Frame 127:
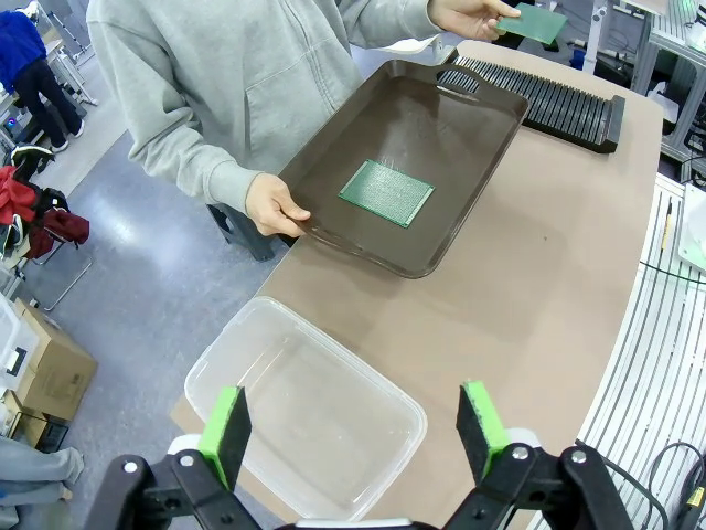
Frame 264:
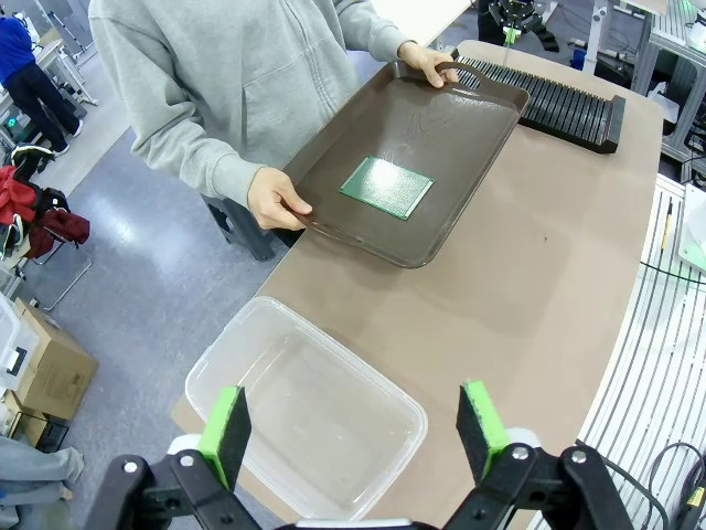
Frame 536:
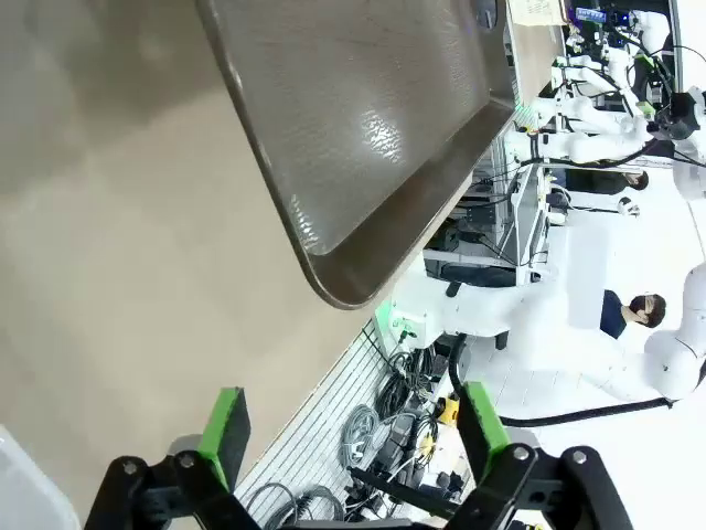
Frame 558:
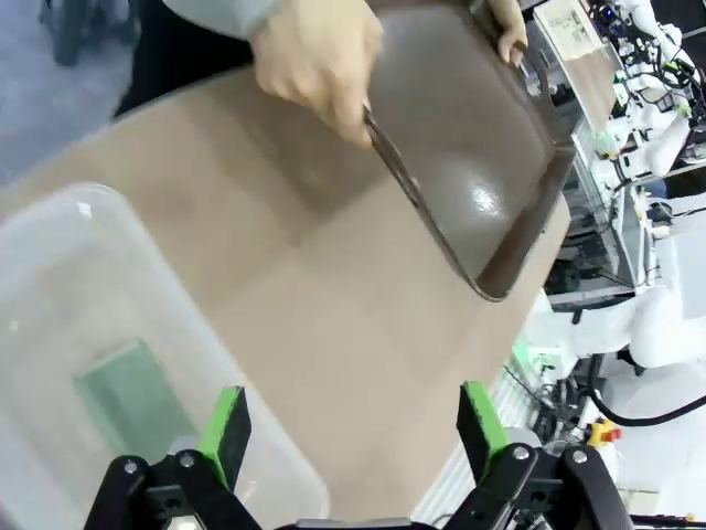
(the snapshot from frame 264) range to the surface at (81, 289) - 7 feet
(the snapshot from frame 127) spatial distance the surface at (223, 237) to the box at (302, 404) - 5 feet
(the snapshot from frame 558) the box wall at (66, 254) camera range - 1 foot
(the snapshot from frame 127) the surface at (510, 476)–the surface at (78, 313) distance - 8 feet
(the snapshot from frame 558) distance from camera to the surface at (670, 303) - 2 feet
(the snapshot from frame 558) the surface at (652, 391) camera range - 7 feet
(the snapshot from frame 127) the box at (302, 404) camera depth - 2 feet
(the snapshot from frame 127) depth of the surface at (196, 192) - 2 feet
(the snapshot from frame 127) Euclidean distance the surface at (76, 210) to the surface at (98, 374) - 5 feet
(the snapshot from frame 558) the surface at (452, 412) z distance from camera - 2 feet
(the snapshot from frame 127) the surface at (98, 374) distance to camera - 6 feet
